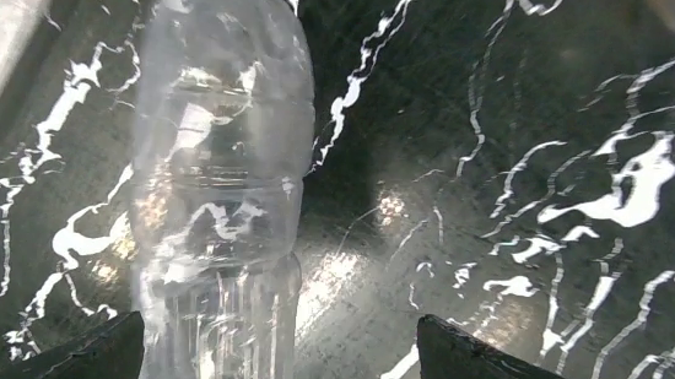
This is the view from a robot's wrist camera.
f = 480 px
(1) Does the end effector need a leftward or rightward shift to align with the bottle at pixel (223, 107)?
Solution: Left, as far as I can tell.
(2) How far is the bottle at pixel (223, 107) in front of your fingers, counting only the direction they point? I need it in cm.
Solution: 6.9 cm along the approach axis.
